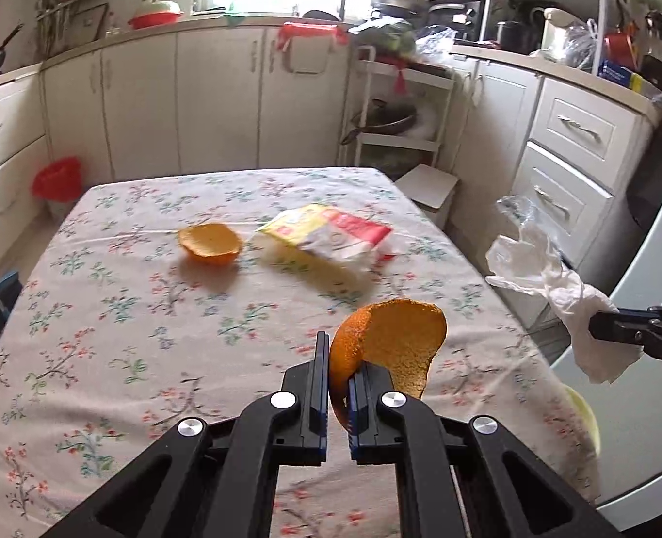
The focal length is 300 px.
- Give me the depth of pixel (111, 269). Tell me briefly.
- The z-distance from the camera to pixel (111, 269) is 0.239 meters.
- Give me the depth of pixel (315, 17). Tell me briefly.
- The z-distance from the camera to pixel (315, 17) is 1.010 meters.
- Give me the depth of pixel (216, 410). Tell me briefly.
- The z-distance from the camera to pixel (216, 410) is 0.162 meters.
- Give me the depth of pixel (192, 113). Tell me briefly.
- The z-distance from the camera to pixel (192, 113) is 1.035 meters.
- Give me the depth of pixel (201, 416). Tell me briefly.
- The z-distance from the camera to pixel (201, 416) is 0.157 meters.
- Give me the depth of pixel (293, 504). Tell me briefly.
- The z-distance from the camera to pixel (293, 504) is 0.122 meters.
